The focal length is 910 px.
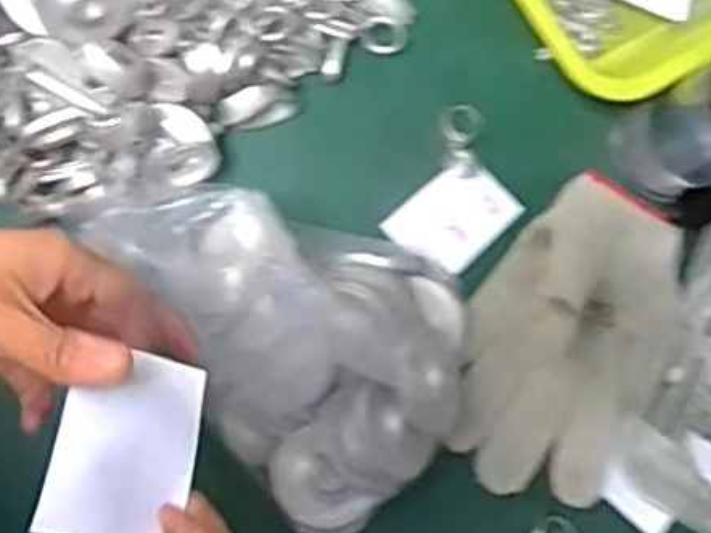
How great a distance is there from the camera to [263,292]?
0.518 metres

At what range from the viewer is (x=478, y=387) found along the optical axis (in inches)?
22.91

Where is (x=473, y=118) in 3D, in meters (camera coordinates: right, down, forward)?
(0.076, -0.097, 0.590)

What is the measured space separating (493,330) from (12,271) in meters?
0.334

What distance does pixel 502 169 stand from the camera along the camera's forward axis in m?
0.602

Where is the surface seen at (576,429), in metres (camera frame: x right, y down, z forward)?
(0.133, 0.096, 0.583)

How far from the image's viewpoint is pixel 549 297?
1.939 ft

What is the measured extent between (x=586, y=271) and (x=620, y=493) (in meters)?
0.133

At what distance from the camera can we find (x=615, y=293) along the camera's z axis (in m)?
0.593

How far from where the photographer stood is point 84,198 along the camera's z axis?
0.523 metres

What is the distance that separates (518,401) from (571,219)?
12.1cm

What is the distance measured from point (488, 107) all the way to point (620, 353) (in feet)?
0.576

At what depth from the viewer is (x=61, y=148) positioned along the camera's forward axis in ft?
1.831

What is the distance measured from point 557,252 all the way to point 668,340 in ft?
0.274

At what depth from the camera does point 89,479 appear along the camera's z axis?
0.321 metres

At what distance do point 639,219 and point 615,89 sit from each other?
9.3 cm

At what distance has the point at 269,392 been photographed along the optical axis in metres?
0.539

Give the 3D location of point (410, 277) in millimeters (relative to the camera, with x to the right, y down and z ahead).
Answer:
(33, 5, 565)
